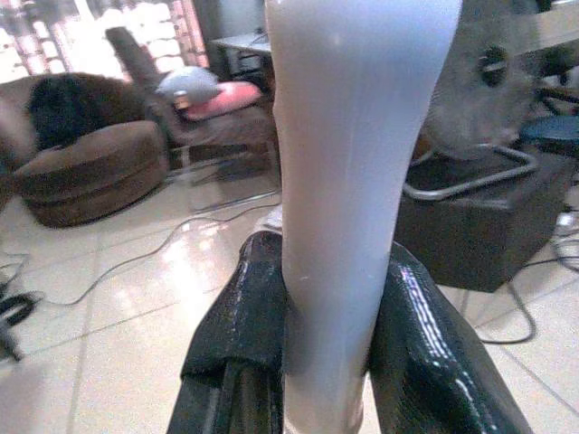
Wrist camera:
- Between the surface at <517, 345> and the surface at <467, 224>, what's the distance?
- 0.312 meters
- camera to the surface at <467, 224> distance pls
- 0.943 meters
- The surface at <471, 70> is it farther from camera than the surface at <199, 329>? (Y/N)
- Y
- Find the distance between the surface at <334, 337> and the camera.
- 0.070 meters
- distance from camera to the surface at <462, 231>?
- 0.957 meters
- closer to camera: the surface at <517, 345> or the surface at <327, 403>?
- The surface at <327, 403>
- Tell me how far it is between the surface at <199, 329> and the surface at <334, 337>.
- 0.025 meters
